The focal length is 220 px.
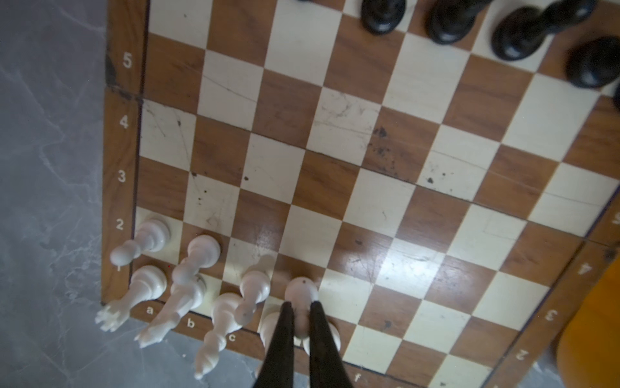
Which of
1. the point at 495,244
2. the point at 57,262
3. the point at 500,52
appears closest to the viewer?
the point at 500,52

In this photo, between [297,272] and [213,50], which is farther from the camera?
[297,272]

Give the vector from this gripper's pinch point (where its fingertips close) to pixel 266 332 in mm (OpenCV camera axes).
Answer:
(-18, 18, 18)

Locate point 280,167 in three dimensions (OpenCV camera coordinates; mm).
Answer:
(-10, -10, 100)

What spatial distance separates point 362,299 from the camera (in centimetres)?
11.3

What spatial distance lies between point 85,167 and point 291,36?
0.450ft

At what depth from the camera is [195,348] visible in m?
0.155

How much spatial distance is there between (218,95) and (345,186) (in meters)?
0.067

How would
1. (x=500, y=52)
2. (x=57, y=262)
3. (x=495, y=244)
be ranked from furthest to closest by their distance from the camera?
(x=57, y=262), (x=495, y=244), (x=500, y=52)

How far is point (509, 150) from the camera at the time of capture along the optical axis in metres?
0.090

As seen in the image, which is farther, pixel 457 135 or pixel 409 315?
pixel 409 315

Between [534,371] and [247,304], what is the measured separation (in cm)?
17.9

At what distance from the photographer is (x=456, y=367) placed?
11.9 centimetres

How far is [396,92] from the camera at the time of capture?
8.8cm

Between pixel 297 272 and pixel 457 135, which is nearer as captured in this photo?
pixel 457 135

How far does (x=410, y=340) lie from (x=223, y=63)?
157 millimetres

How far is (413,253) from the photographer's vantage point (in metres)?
0.104

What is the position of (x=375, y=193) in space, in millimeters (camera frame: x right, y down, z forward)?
(33, 1, 99)

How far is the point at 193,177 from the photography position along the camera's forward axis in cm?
10.5

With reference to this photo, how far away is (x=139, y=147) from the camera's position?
0.104m

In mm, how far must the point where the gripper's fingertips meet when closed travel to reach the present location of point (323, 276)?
23

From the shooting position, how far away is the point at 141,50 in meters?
0.093

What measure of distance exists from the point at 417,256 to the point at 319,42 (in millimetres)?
99

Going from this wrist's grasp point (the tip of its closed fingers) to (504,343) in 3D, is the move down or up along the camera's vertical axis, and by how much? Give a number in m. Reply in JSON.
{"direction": "down", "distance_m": 0.023}

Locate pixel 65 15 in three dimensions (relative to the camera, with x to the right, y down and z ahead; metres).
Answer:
(-0.118, -0.082, 0.108)

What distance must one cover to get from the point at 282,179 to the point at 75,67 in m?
0.124

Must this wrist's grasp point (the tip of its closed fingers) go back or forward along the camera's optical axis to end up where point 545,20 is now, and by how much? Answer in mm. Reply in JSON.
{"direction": "back", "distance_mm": 28}
